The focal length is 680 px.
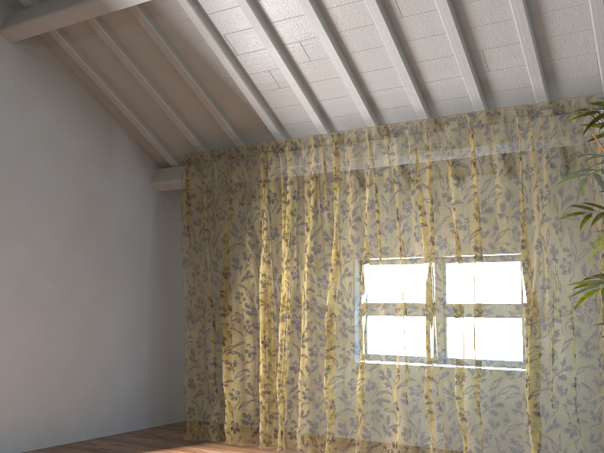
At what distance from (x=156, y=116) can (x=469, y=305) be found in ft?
26.5

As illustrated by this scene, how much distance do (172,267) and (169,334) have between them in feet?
2.23

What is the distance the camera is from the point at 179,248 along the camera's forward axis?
6.95 metres

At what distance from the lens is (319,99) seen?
17.9ft

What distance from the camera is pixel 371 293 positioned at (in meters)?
14.0

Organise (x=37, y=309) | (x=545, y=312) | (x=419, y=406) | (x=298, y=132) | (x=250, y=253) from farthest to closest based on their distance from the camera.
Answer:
(x=250, y=253) → (x=419, y=406) → (x=545, y=312) → (x=298, y=132) → (x=37, y=309)

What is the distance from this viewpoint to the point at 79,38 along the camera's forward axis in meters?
5.45

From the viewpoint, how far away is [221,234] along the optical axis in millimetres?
16647

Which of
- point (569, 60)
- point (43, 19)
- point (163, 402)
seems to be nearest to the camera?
point (569, 60)

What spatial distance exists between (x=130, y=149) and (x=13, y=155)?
1.35 metres

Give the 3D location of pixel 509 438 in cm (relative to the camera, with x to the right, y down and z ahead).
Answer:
(352, 359, 1157)

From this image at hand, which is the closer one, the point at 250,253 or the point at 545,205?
the point at 545,205

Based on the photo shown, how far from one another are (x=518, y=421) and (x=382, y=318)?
112 inches

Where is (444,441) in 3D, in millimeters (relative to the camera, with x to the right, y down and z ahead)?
(2237, 3369, 10656)

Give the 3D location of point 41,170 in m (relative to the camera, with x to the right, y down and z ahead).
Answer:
(-2.13, -0.46, 5.46)

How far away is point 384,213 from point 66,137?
30.0 feet

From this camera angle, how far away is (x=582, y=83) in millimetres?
4736

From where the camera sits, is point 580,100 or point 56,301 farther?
point 580,100

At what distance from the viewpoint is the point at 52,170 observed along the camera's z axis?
556 cm

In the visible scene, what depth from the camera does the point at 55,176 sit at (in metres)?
5.59

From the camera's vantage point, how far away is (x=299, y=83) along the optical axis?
527 centimetres

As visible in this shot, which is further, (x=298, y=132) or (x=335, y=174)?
(x=335, y=174)

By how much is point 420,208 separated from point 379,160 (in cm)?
624
